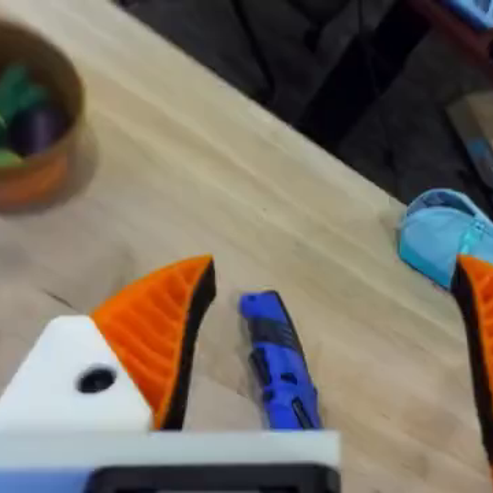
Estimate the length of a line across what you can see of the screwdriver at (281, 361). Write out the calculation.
Physical size ≈ 5.3 cm
Opposite edges: (252, 369), (303, 355)
Size in the image = √((303 - 252)² + (369 - 355)²) = 53 px
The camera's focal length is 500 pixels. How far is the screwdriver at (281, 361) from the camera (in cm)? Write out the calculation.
Depth = focal length × physical size / size in the image = 500 × 5.3 / 53 = 50.0 cm
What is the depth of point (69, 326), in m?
0.132
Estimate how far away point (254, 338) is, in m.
0.499
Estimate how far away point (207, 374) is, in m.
0.492
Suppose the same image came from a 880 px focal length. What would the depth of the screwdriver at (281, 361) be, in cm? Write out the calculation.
Depth = focal length × physical size / size in the image = 880 × 5.3 / 53 = 88.0 cm
